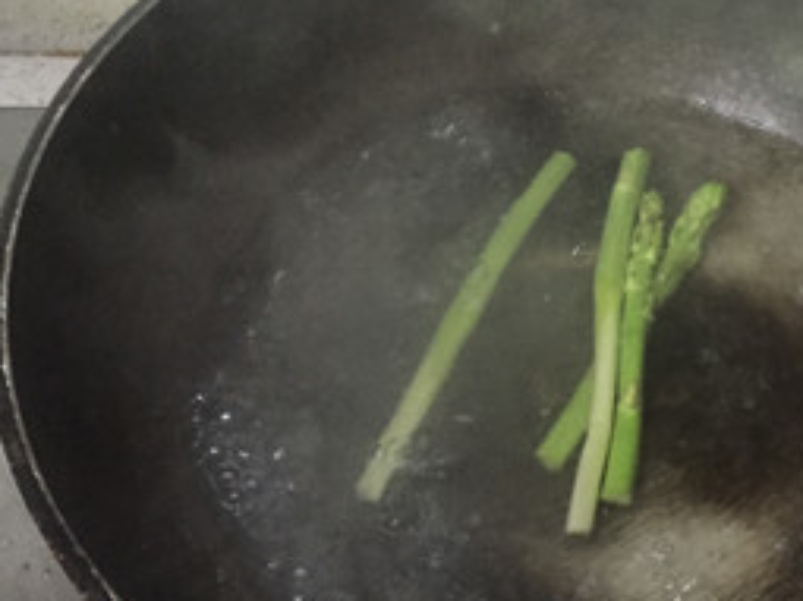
1.2 m — is the wok interior near <801, 376> closer than that to the camera?
A: No B: Yes
Answer: B: Yes
What distance is the surface at <284, 523> from the camera at?
A: 0.612 m B: 0.426 m
Answer: A: 0.612 m
Determine the distance from the green asparagus spear near <606, 338> to the wok interior near <801, 376>.
A: 0.013 m B: 0.028 m C: 0.059 m D: 0.126 m
Answer: C: 0.059 m
The green asparagus spear near <606, 338> — depth?
A: 0.226 m B: 0.382 m C: 0.647 m
Answer: C: 0.647 m
depth from camera for the surface at <773, 61>
A: 0.326 m B: 0.691 m
Answer: B: 0.691 m
the depth at the surface at <184, 470>?
A: 0.615 m B: 0.419 m
Answer: A: 0.615 m
Please determine how far apart the surface at <184, 470> and the surface at <284, 523> are.
A: 0.033 m B: 0.048 m
Answer: A: 0.033 m
How far back from the lens is the surface at <754, 552>?
A: 0.615 m B: 1.143 m
Answer: A: 0.615 m
